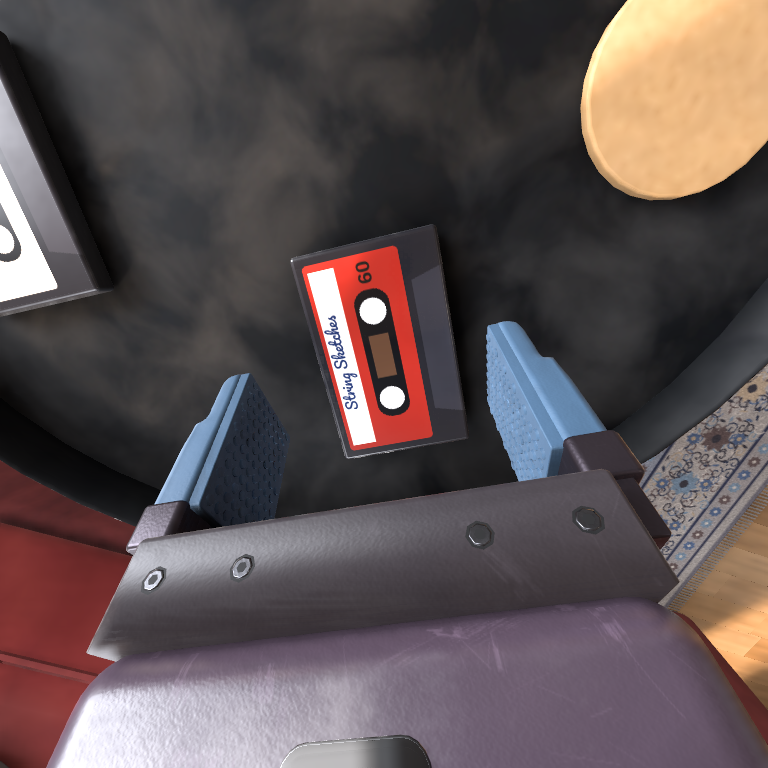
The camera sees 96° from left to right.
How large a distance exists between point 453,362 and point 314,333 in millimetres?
65

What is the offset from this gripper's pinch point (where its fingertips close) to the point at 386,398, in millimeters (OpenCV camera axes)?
(4, 5, 33)

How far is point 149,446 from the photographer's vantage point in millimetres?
191

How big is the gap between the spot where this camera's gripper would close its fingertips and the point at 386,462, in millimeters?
70

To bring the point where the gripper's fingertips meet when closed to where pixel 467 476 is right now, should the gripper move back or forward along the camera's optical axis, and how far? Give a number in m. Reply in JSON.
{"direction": "forward", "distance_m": 0.057}

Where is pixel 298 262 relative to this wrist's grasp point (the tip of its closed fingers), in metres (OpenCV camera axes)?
(-0.034, -0.054, 0.015)

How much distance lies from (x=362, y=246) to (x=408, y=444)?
9.5 centimetres

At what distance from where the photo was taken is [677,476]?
0.67 metres

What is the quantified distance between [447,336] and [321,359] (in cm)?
5.9

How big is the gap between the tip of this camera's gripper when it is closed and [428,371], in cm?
3.7

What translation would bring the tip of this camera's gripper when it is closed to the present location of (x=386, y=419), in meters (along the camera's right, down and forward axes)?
(0.004, 0.016, 0.036)

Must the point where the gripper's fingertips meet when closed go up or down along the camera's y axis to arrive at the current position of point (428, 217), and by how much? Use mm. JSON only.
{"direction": "up", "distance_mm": 74}

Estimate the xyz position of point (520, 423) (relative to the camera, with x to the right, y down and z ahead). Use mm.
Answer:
(38, 11, 97)

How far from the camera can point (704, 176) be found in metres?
0.14

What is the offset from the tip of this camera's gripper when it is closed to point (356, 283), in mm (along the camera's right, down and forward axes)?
(-9, -45, 17)

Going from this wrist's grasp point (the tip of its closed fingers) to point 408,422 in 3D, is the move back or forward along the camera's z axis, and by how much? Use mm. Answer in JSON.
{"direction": "forward", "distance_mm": 36}

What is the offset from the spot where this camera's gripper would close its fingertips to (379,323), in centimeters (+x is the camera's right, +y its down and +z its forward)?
(0.1, -2.9, 2.2)

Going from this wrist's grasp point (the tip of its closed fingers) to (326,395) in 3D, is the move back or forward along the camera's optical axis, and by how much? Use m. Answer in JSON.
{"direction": "forward", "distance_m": 0.046}

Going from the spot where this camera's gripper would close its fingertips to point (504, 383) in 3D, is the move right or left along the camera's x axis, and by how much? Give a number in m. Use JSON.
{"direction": "right", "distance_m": 0.040}

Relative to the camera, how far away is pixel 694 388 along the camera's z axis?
0.507ft
